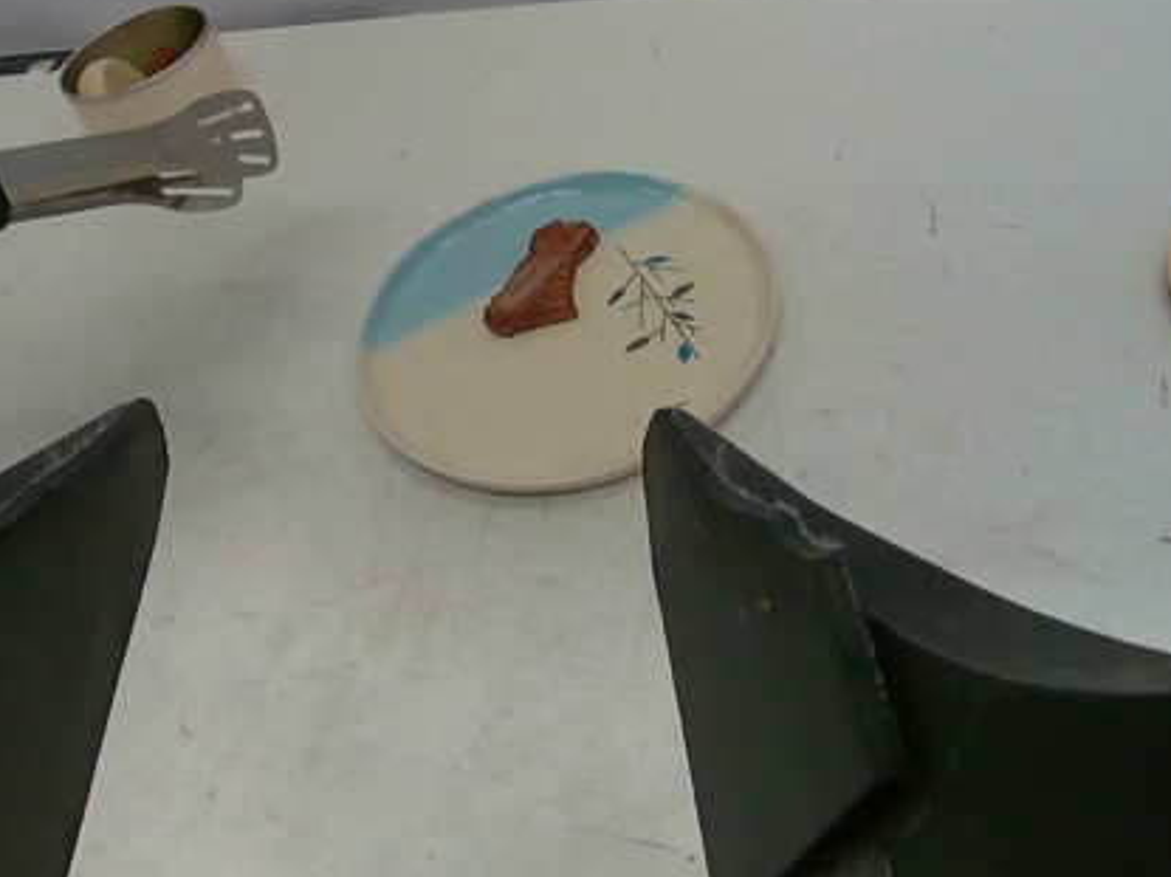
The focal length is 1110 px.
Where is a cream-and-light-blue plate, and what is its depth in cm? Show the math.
Pixel: (543, 410)
Edge pixels: (364, 402), (771, 266)
Size in the image = sqrt((771 - 364)^2 + (402 - 266)^2) = 429 px
True size ≈ 20.8 cm
Distance from the camera = focal length * true size / size in the image = 1110 * 20.8 / 429 = 53.8 cm
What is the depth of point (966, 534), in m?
0.41
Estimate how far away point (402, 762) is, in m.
0.41
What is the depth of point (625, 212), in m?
0.59
